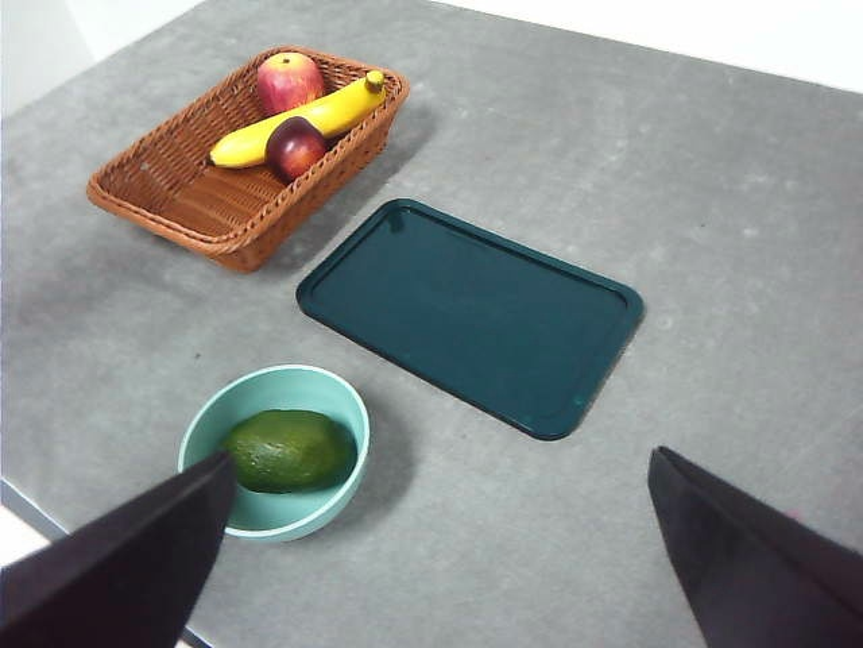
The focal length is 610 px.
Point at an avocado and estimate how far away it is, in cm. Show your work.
Location: (286, 451)
Edges: (288, 411), (288, 492)
Apparent size = 492 - 411 = 81 px
Physical size: about 5.2 cm
Depth = focal length * physical size / apparent size = 610 * 5.2 / 81 = 39.2 cm
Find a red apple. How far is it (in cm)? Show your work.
Location: (289, 74)
Edges: (258, 91), (317, 68)
Apparent size = sqrt((317 - 258)^2 + (91 - 68)^2) = 63 px
Physical size: about 6.9 cm
Depth = focal length * physical size / apparent size = 610 * 6.9 / 63 = 66.8 cm
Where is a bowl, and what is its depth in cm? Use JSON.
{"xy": [262, 516], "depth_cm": 40.1}
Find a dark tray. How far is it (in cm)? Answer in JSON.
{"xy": [514, 330], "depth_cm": 49.7}
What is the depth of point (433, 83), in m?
0.743
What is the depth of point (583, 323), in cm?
49.6
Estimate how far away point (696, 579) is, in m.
0.104
